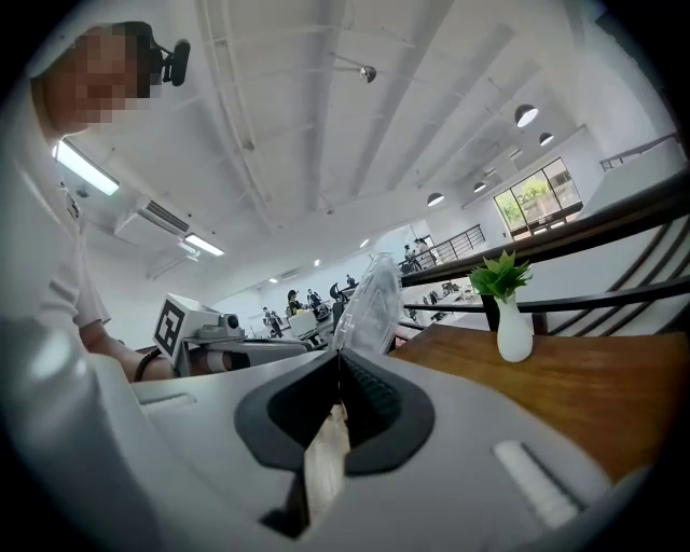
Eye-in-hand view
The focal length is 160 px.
1. Say the depth of the spot at (433, 171). Give it in meters.
4.69
2. Which lies at the greater depth: the spot at (244, 231) or the spot at (292, 237)?
spot at (292, 237)
3. Order the spot at (411, 166) and the spot at (447, 340) by distance to the camera: which is closest?
spot at (447, 340)
